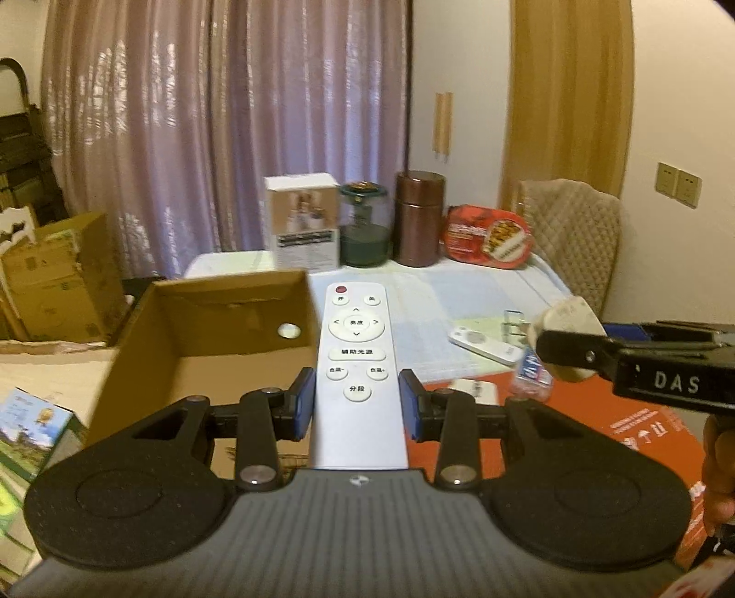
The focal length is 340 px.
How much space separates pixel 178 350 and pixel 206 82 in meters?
1.289

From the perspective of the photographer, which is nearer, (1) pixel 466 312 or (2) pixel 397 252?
(1) pixel 466 312

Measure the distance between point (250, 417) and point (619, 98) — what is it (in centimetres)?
120.1

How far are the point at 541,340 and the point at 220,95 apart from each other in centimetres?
147.7

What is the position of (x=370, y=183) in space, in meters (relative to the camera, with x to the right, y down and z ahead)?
(0.024, -0.228, 0.698)

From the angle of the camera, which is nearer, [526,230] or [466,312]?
[466,312]

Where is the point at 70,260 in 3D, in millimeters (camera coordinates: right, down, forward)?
(-901, -101, 784)

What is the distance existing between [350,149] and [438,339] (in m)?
1.171

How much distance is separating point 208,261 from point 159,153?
997 millimetres

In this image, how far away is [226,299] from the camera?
428 mm

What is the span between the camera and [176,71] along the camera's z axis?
1.135 meters

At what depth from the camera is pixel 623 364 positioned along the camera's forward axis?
0.358 feet

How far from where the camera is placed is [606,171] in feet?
2.660

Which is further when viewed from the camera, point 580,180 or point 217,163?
point 217,163

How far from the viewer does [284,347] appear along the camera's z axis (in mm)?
488

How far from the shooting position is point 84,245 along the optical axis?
82.6 centimetres

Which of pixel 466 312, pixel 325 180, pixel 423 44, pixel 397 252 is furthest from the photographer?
pixel 423 44

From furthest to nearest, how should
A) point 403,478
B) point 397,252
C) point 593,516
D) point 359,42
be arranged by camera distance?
1. point 359,42
2. point 397,252
3. point 403,478
4. point 593,516

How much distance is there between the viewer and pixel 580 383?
42.2 centimetres

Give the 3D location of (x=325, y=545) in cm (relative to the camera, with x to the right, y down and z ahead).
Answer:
(-0.5, 3.9, 4.3)

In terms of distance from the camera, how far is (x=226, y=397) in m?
0.403

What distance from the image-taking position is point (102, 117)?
113.3cm

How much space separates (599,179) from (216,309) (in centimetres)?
107.3
